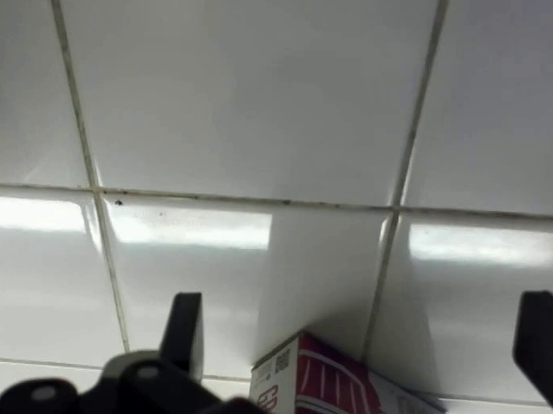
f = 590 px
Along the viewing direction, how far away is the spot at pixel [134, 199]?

Its depth is about 21.5 centimeters.

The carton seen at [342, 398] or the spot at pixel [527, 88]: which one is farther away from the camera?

I'd go with the carton seen at [342, 398].

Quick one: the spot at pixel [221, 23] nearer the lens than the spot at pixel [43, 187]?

Yes.

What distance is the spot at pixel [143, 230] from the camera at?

It's roughly 22.4 centimeters from the lens.

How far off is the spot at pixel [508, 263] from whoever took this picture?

Depth: 22.3 centimeters.

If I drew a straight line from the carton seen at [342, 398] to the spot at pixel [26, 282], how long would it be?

roughly 14.3 centimeters

